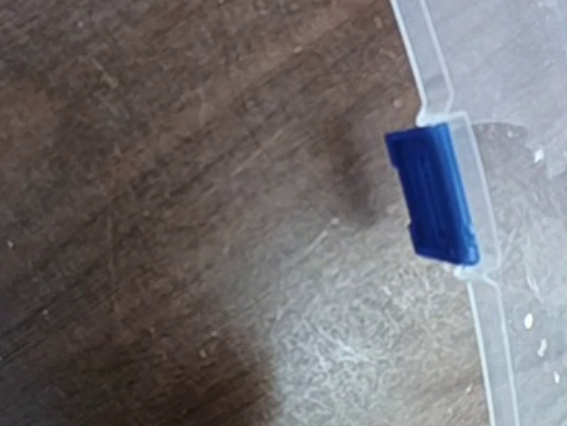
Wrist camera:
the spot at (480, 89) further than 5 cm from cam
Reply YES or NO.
YES

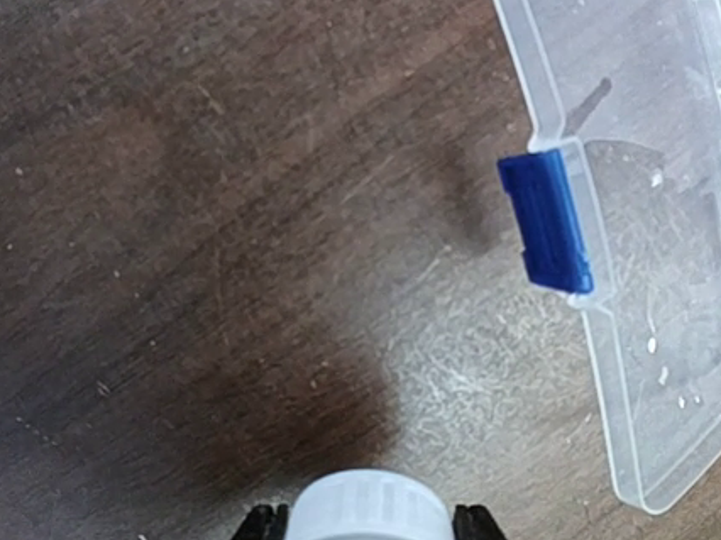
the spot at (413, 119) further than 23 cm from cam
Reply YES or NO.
NO

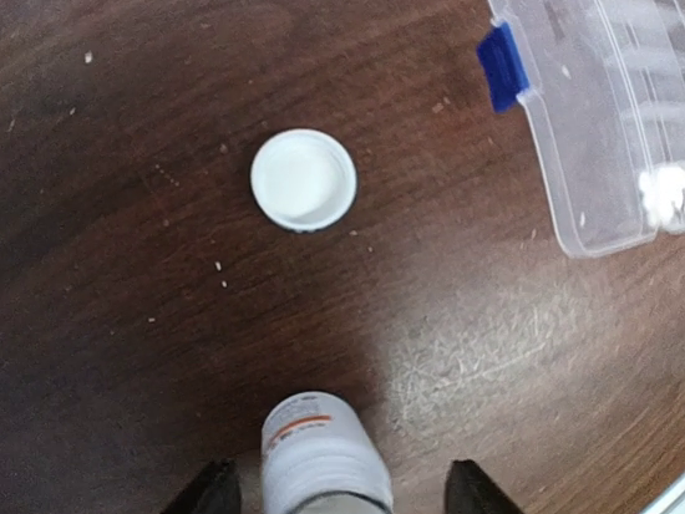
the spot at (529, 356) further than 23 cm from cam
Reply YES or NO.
NO

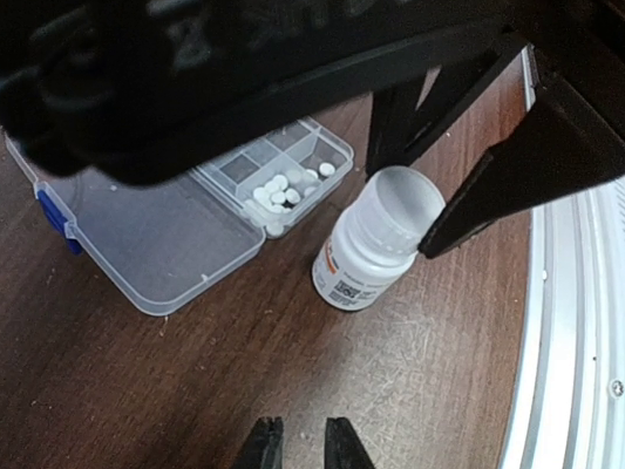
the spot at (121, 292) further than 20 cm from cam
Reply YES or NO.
NO

